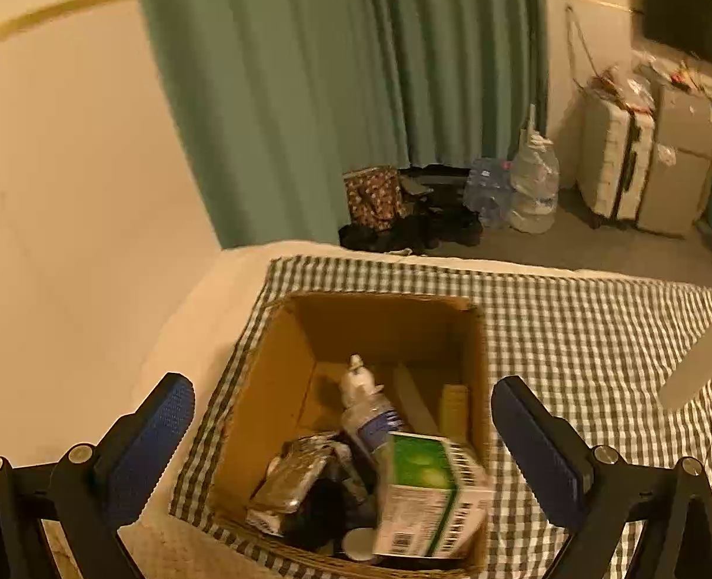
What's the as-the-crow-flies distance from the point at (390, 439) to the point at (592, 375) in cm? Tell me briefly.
Looks like 33.3 cm.
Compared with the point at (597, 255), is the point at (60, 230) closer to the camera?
Yes.
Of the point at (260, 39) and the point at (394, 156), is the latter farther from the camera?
Yes.
